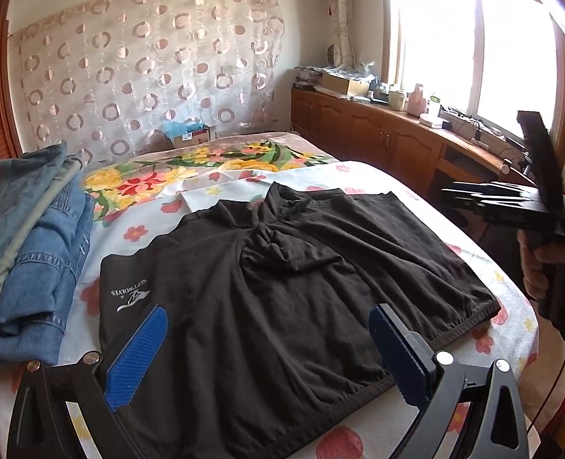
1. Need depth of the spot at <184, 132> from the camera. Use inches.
64.1 inches.
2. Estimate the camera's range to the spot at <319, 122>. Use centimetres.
189.9 centimetres.
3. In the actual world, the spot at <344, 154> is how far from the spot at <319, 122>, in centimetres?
37.0 centimetres.
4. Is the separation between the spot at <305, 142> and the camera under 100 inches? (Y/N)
Y.
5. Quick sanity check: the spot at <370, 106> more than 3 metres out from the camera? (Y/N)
N.
